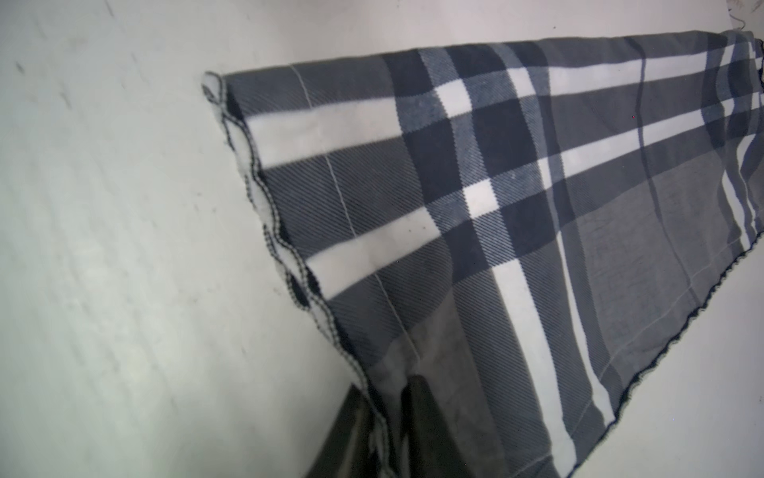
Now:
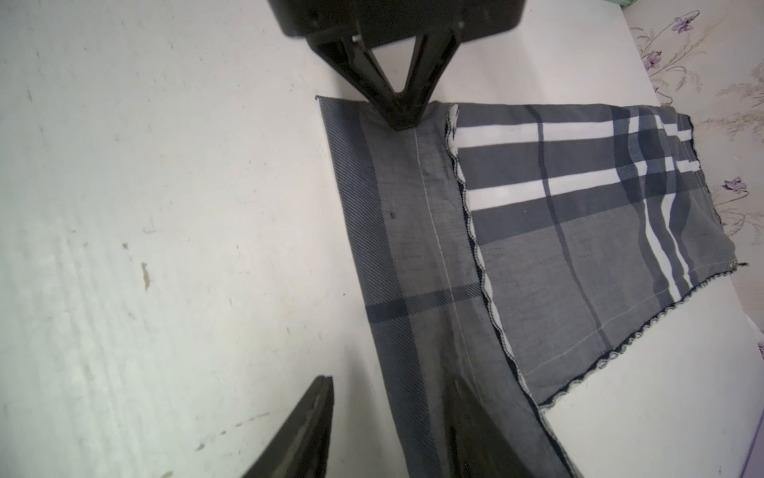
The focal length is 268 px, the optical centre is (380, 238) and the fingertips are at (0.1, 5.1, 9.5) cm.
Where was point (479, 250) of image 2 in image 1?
[590, 219]
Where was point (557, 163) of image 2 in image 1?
[651, 107]
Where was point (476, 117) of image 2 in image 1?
[585, 55]
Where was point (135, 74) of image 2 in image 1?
out of view
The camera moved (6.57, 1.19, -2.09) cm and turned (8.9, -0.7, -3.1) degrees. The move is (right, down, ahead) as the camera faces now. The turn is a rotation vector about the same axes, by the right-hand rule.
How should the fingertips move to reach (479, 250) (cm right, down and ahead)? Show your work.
Same point in image 1: (590, 219)
Lens distortion: small
With the camera's turn undone = (590, 219) rotated by (-8.9, 0.7, 3.1) degrees = (596, 272)
Disparity in x = 596 - 479 = 117 px
Pixels from centre = 596 - 380 = 216 px
Depth = (focal length × move right - pixels from centre × move ahead) / disparity = (268 × 6.57 - 216 × (-2.09)) / 117 = (1760.76 - (-451.44)) / 117 = 2212.2 / 117 = 18.9 cm
Right of the camera = (x - centre x) × depth / focal length = (479 - 380) × 18.9 / 268 = 7.0 cm
Down from the camera = (y - centre y) × depth / focal length = (250 - 238) × 18.9 / 268 = 0.8 cm
From the fingertips = (right, down, depth) - fingertips = (7.0, 0.8, 18.9) - (0.1, 5.1, 9.5) = (6.9, -4.3, 9.4) cm
Would the fingertips close on that exact spot? no
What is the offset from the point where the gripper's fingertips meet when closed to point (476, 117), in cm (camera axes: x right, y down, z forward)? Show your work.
Same point in image 1: (585, 55)
Lens distortion: small
With the camera's turn undone = (585, 55) rotated by (-8.9, 0.7, 3.1) degrees = (581, 119)
Disparity in x = 581 - 476 = 105 px
Pixels from centre = 581 - 380 = 201 px
Depth = (focal length × move right - pixels from centre × move ahead) / disparity = (268 × 6.57 - 201 × (-2.09)) / 105 = (1760.76 - (-420.09)) / 105 = 2180.85 / 105 = 20.8 cm
Right of the camera ≈ 7.5 cm
Down from the camera ≈ -8.7 cm
From the fingertips = (right, down, depth) - fingertips = (7.5, -8.7, 20.8) - (0.1, 5.1, 9.5) = (7.4, -13.8, 11.3) cm
Would the fingertips close on that exact spot? no
